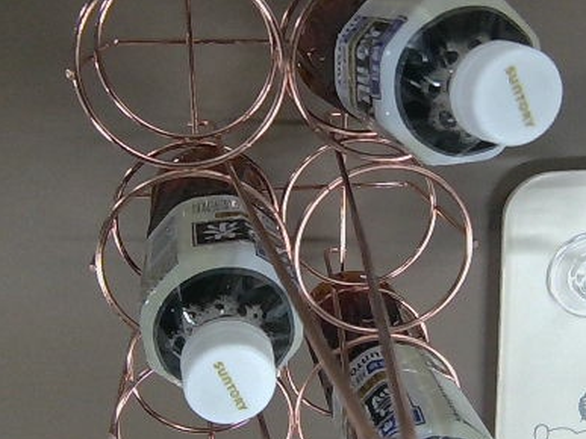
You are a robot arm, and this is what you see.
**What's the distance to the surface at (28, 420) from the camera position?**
about 56.0 cm

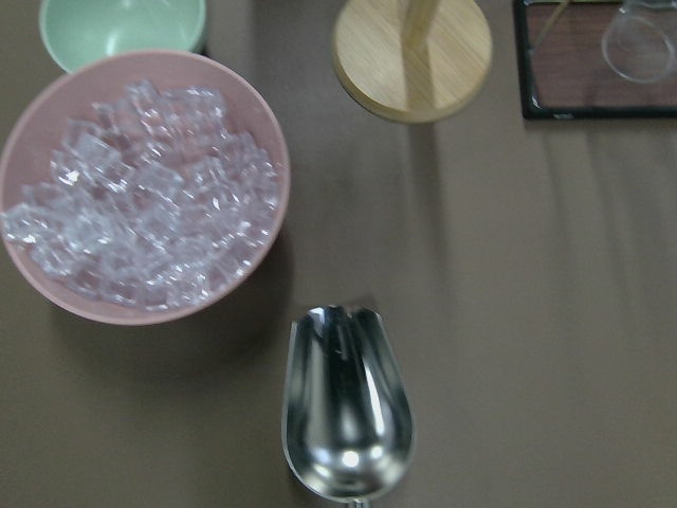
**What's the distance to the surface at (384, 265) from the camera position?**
about 42.9 cm

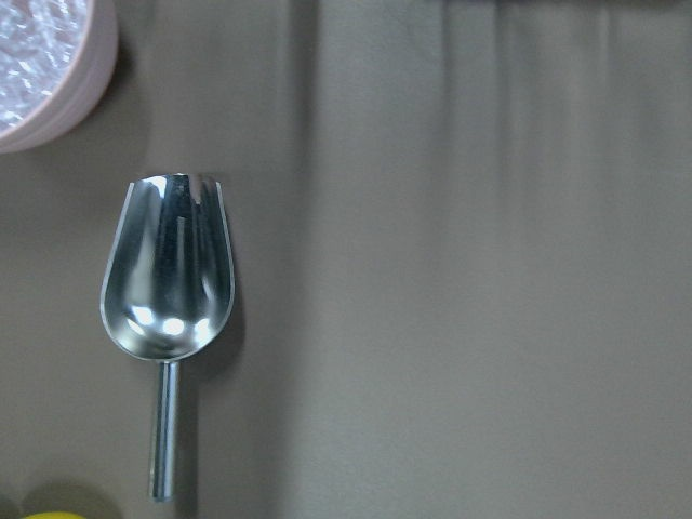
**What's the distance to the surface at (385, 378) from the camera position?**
about 39.1 cm

